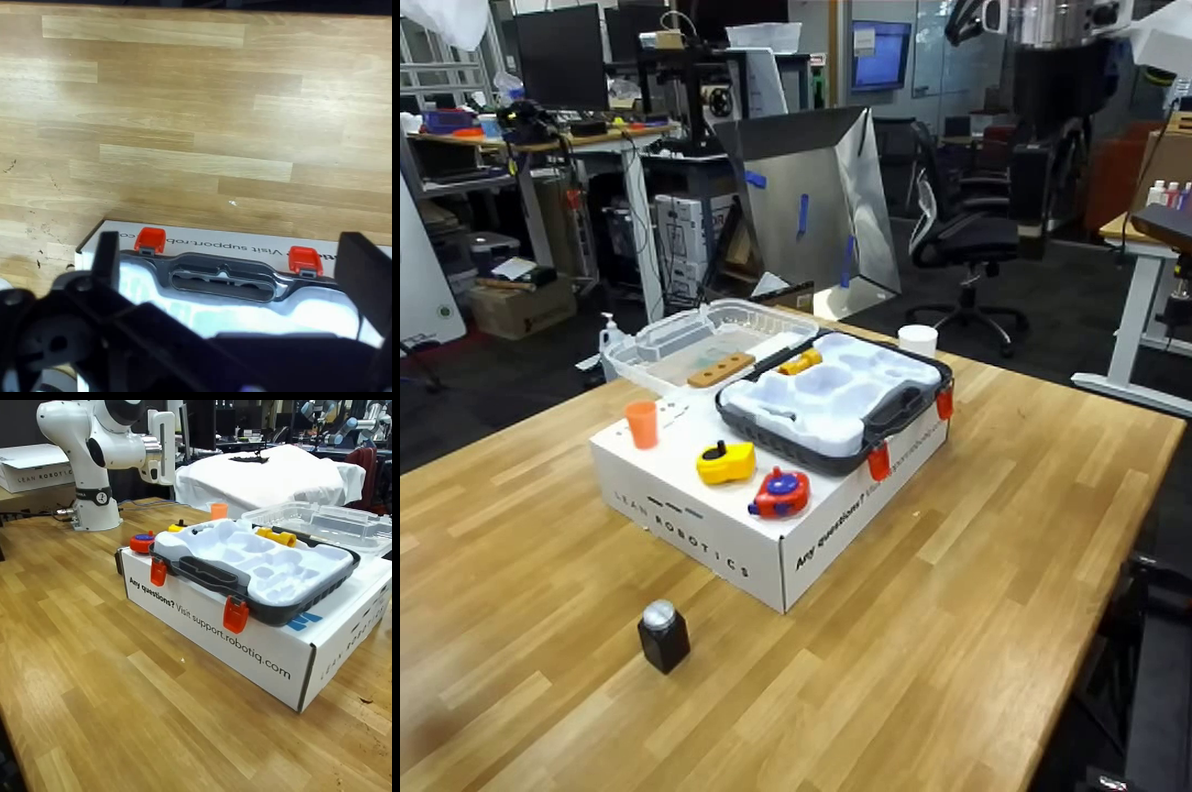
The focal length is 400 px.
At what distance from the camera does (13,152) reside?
574 millimetres

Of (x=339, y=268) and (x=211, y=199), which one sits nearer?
(x=339, y=268)

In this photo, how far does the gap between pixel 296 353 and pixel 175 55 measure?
473mm

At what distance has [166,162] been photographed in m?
0.55

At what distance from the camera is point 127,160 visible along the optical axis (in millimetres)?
558

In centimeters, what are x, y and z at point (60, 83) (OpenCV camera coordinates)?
(-18.7, -15.6, 53.8)

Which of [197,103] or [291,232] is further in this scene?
[291,232]

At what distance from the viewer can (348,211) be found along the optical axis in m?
0.55

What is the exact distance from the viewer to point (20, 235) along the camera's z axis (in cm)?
61.0

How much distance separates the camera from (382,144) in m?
0.52

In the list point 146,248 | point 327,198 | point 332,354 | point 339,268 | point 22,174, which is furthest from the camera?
point 22,174

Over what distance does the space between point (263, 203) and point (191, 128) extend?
14.0cm

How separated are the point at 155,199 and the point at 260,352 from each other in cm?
48.3

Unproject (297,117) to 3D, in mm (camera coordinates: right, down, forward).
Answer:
(126, -98, 518)

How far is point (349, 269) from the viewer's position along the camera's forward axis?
0.16 m

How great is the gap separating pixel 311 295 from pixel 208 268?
104 mm

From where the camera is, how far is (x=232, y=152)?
1.766ft

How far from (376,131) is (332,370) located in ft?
1.58

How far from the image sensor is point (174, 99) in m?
0.53

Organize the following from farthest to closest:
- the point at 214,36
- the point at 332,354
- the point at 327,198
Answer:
the point at 327,198 > the point at 214,36 > the point at 332,354

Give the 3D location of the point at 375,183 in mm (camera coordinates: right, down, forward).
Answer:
(226, -16, 535)

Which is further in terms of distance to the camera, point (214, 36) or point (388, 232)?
point (388, 232)

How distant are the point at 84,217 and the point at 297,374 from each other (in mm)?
537
